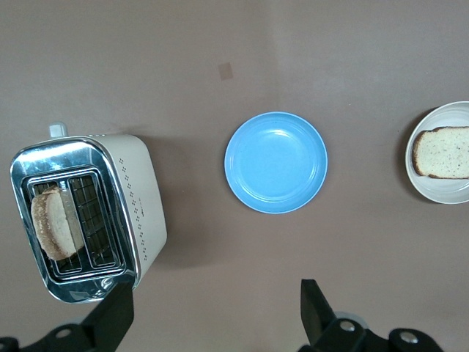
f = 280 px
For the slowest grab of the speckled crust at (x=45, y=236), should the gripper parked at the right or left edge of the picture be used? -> right
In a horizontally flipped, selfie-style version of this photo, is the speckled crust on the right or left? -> right
